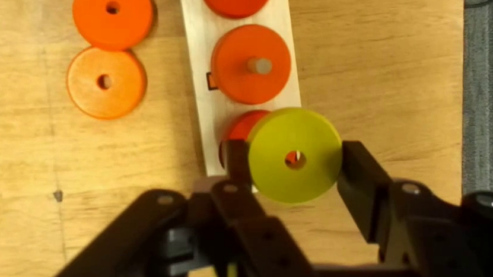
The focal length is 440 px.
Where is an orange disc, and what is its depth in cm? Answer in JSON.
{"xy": [113, 12], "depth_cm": 21.5}
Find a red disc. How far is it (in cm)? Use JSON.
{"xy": [234, 0], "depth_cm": 20.4}
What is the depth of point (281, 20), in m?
0.213
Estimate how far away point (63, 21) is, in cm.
21.7
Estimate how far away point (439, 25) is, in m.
0.246
